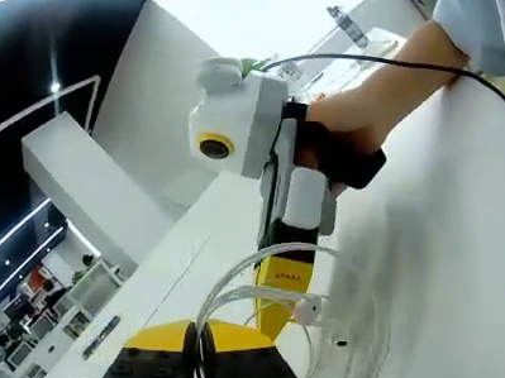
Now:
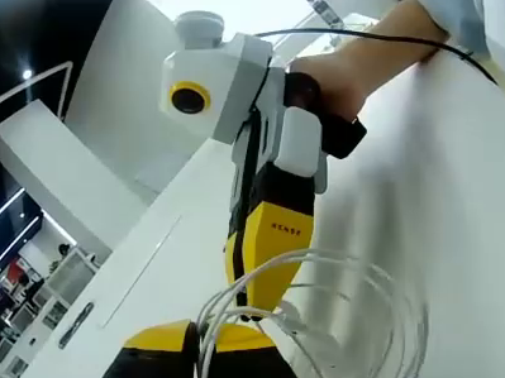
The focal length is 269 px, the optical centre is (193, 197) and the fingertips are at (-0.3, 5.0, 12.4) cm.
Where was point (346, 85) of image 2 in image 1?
[365, 123]
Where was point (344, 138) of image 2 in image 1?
[363, 171]
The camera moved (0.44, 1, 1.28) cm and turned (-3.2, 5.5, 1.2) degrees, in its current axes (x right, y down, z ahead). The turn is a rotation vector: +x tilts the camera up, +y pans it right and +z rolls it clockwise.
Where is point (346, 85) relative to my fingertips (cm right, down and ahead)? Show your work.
Match in image 1: (365, 123)
Lens distortion: too large to triangulate
Estimated depth ≈ 15.4 cm
Right of the camera ≈ 10.7 cm
Down from the camera ≈ -7.9 cm
Offset = (right, down, depth) − fingertips = (10.7, -7.9, 15.4) − (-0.3, 5.0, 12.4) = (11.0, -12.9, 3.0) cm
Between the fingers? no
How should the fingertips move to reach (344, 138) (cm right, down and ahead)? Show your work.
Match in image 1: (363, 171)
Lens distortion: too large to triangulate
Estimated depth ≈ 16.7 cm
Right of the camera ≈ 10.9 cm
Down from the camera ≈ -4.3 cm
Offset = (right, down, depth) − fingertips = (10.9, -4.3, 16.7) − (-0.3, 5.0, 12.4) = (11.2, -9.3, 4.3) cm
Between the fingers? no
